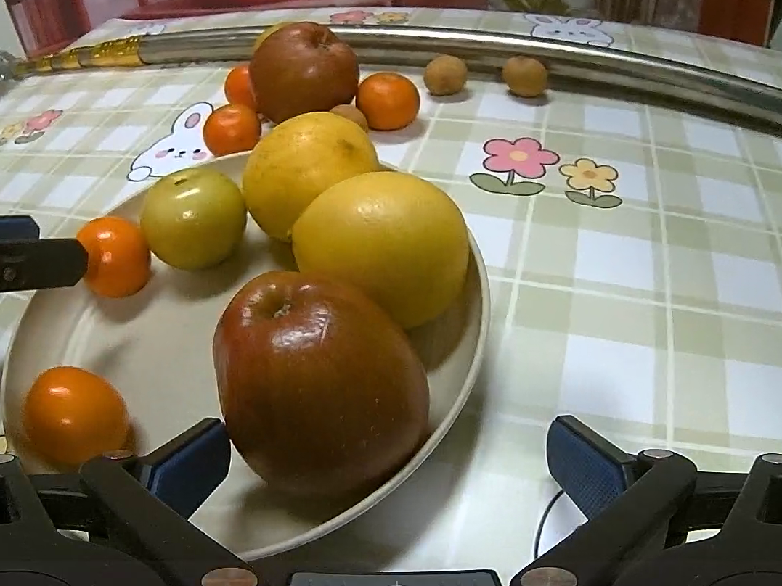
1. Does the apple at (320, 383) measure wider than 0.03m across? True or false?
true
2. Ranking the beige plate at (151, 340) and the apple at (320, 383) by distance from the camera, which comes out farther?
the beige plate
